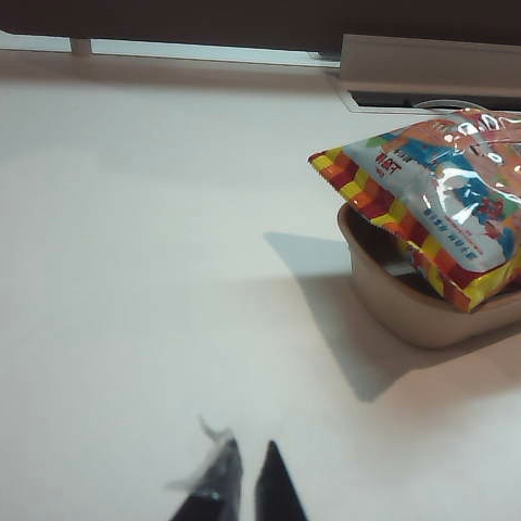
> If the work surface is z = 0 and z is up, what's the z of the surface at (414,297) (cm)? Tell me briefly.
Relative to the work surface, the height of the surface at (414,297) is 4.7 centimetres.
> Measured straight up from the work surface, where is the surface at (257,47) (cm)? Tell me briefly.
Measured up from the work surface, the surface at (257,47) is at 2.5 centimetres.
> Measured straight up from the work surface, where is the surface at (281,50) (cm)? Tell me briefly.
The surface at (281,50) is 2.3 centimetres above the work surface.
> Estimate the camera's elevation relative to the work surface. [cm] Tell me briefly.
The camera is 20.5 centimetres above the work surface.
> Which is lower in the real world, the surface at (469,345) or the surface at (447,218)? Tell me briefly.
The one that's lower is the surface at (469,345).
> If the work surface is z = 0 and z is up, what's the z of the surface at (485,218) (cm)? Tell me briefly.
The surface at (485,218) is 9.2 centimetres above the work surface.
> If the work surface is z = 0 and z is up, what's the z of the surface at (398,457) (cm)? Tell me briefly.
The surface at (398,457) is 0.0 centimetres above the work surface.
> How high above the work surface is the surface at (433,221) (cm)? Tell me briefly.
Relative to the work surface, the height of the surface at (433,221) is 8.6 centimetres.
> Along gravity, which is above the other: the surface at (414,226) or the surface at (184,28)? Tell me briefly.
Of the surface at (414,226) and the surface at (184,28), the surface at (414,226) is higher.
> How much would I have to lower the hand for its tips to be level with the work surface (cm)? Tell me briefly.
The fingertips are 11.6 centimetres off the work surface.
